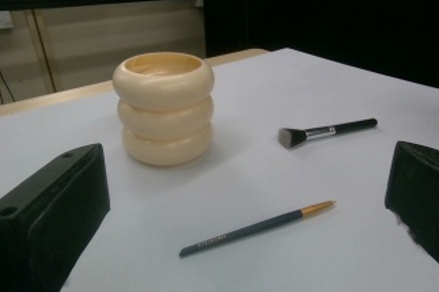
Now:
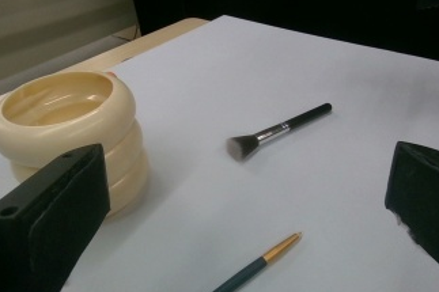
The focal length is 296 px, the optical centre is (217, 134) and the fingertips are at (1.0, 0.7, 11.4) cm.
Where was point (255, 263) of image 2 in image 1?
[293, 213]
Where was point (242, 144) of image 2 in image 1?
[292, 134]
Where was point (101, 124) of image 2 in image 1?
[187, 85]
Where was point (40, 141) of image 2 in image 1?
[147, 87]
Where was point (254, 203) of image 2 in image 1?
[297, 177]
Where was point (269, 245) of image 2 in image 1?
[306, 204]
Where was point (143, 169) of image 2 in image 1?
[208, 136]
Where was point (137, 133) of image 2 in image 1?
[210, 107]
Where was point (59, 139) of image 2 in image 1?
[156, 88]
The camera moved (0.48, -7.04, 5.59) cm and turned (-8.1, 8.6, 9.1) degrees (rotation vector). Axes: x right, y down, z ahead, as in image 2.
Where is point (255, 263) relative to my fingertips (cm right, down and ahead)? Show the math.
Match in image 1: (293, 213)
Lens distortion: small
With the camera's turn undone = (293, 213) rotated by (8.1, -8.6, -9.1) degrees = (254, 159)
Shift in y = 159 - 263 = -104 px
Pixels from centre = 159 - 134 = 25 px
Depth = (focal length * move down - pixels from centre * move ahead) / shift = (296 * (-7.04) - 25 * 5.59) / (-104) = (-2083.84 - 139.75) / (-104) = -2223.59 / (-104) = 21.4 cm
Right of the camera = (x - centre x) * depth / focal length = (255 - 217) * 21.4 / 296 = 2.7 cm
Down from the camera = (y - centre y) * depth / focal length = (263 - 134) * 21.4 / 296 = 9.3 cm
Offset = (right, down, depth) - fingertips = (2.7, 9.3, 21.4) - (1.0, 0.7, 11.4) = (1.7, 8.6, 10.0) cm
Would closing now pinch that exact spot? no
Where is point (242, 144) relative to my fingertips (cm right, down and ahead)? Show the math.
Match in image 1: (292, 134)
Lens distortion: small
With the camera's turn undone = (292, 134) rotated by (8.1, -8.6, -9.1) degrees = (243, 84)
Shift in y = 84 - 144 = -60 px
Pixels from centre = 84 - 134 = -50 px
Depth = (focal length * move down - pixels from centre * move ahead) / shift = (296 * (-7.04) - (-50) * 5.59) / (-60) = (-2083.84 - (-279.5)) / (-60) = -1804.34 / (-60) = 30.1 cm
Right of the camera = (x - centre x) * depth / focal length = (242 - 217) * 30.1 / 296 = 2.5 cm
Down from the camera = (y - centre y) * depth / focal length = (144 - 134) * 30.1 / 296 = 1.0 cm
Offset = (right, down, depth) - fingertips = (2.5, 1.0, 30.1) - (1.0, 0.7, 11.4) = (1.5, 0.3, 18.7) cm
Would closing now pinch that exact spot? no
